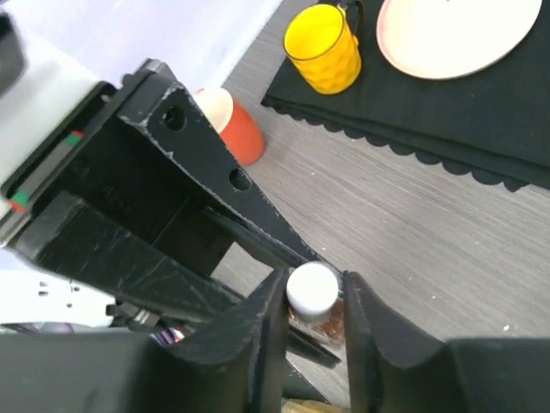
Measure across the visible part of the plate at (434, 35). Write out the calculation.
Actual size ≈ 19.2 cm
Edge pixels: (376, 36), (525, 36)
Size in pixels = 525 − 376 = 149 px
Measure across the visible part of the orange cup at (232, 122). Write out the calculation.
Actual size ≈ 11.5 cm
Edge pixels: (210, 90), (258, 158)
Size in pixels = √((258 − 210)² + (158 − 90)²) = 83 px
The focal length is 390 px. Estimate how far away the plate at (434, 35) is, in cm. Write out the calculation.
Distance from the camera = focal length × actual size ÷ size in pixels = 390 × 19.2 ÷ 149 = 50.3 cm
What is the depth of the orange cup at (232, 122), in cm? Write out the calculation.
Distance from the camera = focal length × actual size ÷ size in pixels = 390 × 11.5 ÷ 83 = 54.0 cm
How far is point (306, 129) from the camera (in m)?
0.582
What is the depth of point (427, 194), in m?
0.480
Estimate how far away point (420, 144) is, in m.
0.496
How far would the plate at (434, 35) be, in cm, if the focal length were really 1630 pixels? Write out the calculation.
Distance from the camera = focal length × actual size ÷ size in pixels = 1630 × 19.2 ÷ 149 = 210.0 cm
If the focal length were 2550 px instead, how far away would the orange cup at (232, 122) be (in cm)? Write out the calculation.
Distance from the camera = focal length × actual size ÷ size in pixels = 2550 × 11.5 ÷ 83 = 353.3 cm
